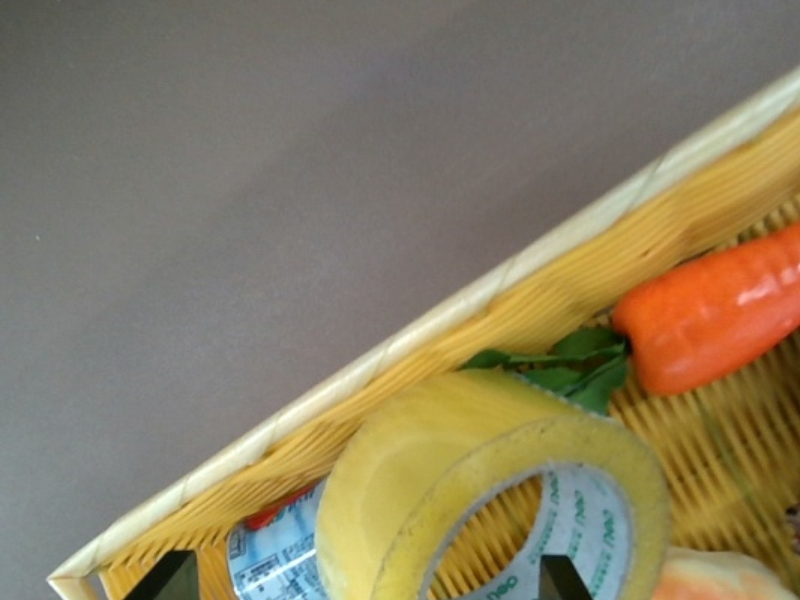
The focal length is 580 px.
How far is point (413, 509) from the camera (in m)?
0.154
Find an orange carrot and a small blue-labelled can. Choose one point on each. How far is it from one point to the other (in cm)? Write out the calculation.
Orange carrot: at (703, 320), depth ≈ 19.0 cm
Small blue-labelled can: at (273, 567), depth ≈ 21.1 cm
Gap across the image ≈ 17.1 cm
Depth gap = 21.1 − 19.0 = 2.1 cm
Total distance = √(gap across the image² + depth gap²) = √(17.1² + 2.1²) = 17.2 cm
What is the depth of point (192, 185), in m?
0.247
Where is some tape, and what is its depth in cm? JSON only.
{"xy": [463, 435], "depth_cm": 16.4}
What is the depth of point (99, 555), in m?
0.213
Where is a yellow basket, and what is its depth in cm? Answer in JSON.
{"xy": [736, 440], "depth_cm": 22.8}
